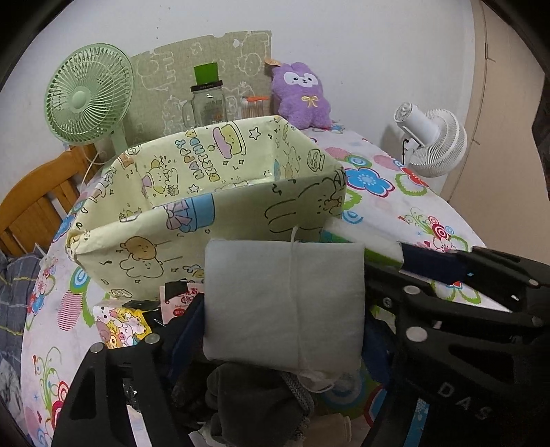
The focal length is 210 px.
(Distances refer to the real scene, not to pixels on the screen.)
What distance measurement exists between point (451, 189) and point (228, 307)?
53.92 inches

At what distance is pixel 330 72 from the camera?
18.94 inches

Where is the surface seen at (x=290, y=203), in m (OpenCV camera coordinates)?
(0.008, -0.021, 0.118)

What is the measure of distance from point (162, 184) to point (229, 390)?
0.753ft

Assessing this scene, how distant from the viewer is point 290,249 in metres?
0.094

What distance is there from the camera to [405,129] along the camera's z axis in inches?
20.93

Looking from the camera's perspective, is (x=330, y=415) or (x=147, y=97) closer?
(x=330, y=415)

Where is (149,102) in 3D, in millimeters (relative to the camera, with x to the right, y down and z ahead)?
(-346, -372, 401)

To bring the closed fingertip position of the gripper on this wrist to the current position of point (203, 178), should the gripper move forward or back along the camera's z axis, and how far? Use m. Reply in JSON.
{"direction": "forward", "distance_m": 0.104}

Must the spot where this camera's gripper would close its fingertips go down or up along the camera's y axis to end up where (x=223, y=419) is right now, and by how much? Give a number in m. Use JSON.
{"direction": "down", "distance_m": 0.048}

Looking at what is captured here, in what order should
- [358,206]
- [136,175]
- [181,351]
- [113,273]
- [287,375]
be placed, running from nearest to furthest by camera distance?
[181,351]
[287,375]
[113,273]
[136,175]
[358,206]

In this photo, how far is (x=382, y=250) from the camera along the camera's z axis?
0.365ft

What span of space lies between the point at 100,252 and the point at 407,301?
6.24 inches

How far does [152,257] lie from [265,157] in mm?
176

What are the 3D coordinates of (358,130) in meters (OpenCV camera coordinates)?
(0.293, -0.397, 0.652)

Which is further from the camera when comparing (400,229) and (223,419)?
(400,229)

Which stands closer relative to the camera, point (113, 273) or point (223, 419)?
point (223, 419)

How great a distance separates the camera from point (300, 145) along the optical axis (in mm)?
165

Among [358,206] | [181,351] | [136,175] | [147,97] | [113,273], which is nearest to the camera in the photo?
[181,351]

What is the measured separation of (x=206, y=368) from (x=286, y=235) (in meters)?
0.101

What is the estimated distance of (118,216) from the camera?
15.6cm

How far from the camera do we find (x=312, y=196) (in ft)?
0.391

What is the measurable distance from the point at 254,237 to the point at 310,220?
0.037 m

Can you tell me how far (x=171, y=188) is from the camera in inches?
9.02

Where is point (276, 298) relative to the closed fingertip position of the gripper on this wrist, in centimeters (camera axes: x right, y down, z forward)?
(0.0, -0.9, -4.0)

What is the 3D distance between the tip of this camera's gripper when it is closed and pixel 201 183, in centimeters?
17.5

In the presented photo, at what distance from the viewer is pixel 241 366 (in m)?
0.091
